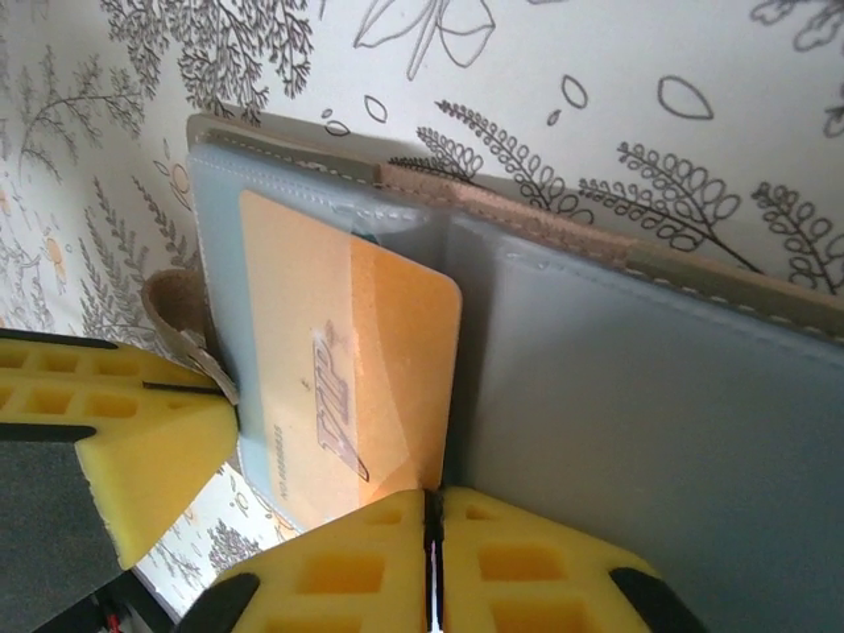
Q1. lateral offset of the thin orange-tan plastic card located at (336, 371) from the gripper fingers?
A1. Estimate: 18 mm to the left.

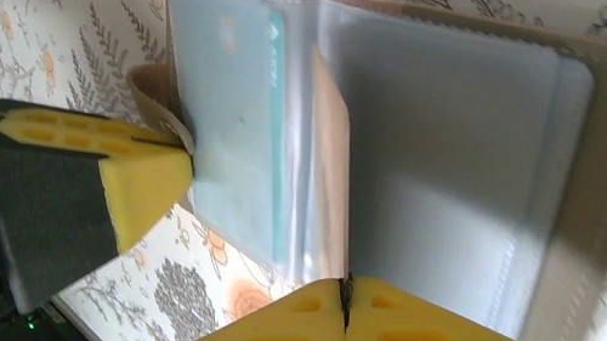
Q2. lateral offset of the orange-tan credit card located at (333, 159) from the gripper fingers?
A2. Estimate: 2 mm to the left.

